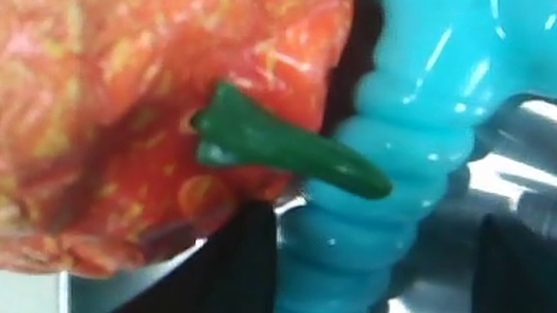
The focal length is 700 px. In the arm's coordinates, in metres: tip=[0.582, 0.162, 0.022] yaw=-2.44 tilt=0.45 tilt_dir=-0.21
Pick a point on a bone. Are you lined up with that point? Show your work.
Bone: pixel (404, 139)
Where the gripper would land: (370, 281)
Offset right in the picture ~ 0.007 m
Offset up in the picture ~ 0.025 m
Picture right, in the arm's axes = (cos(yaw), sin(yaw)) = (cos(-2.44), sin(-2.44)) = (-0.764, -0.645)
Picture up, in the arm's axes = (-sin(yaw), cos(yaw)) = (0.645, -0.764)
Move = offset right * picture right + offset up * picture up = 0.007 * (-0.764, -0.645) + 0.025 * (0.645, -0.764) = (0.011, -0.024) m
New position = tip + move = (0.582, 0.162) + (0.011, -0.024) = (0.593, 0.138) m
Length of the move = sqrt(0.011**2 + (-0.024)**2) = 0.026 m
Lined up (within 0.02 m)? 0.026 >= 0.02, so no
